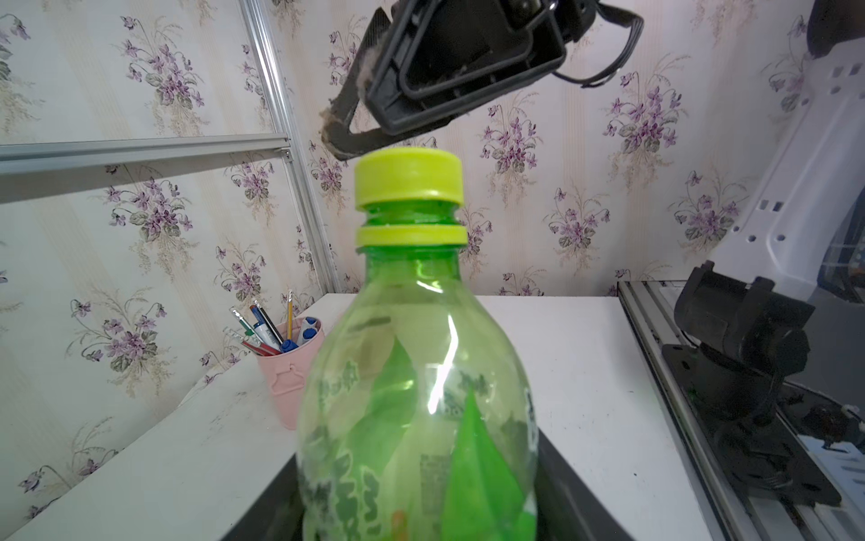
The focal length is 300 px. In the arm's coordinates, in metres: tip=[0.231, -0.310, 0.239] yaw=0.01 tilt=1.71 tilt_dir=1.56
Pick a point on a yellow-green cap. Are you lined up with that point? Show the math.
Yellow-green cap: pixel (407, 181)
Where the gripper would land if lowered vertically: (427, 438)
Error right in the image: about 0.007 m, ignoring height (the point only appears left of the landing spot because of the viewpoint)
Error up in the image: about 0.000 m
Image right, in the arm's axes = (cos(yaw), sin(yaw)) = (cos(0.01), sin(0.01)) = (1.000, 0.010)
Image up, in the arm's axes = (-sin(yaw), cos(yaw)) = (-0.010, 1.000)
Move = error right * image right + error up * image up = 0.007 * (1.000, 0.010) + 0.000 * (-0.010, 1.000) = (0.007, 0.000) m
New position = tip + move = (0.231, -0.310) + (0.007, 0.000) = (0.238, -0.310) m
Distance to move = sqrt(0.007^2 + 0.000^2) = 0.007 m
Lined up (within 0.02 m)? 0.007 < 0.02, so yes
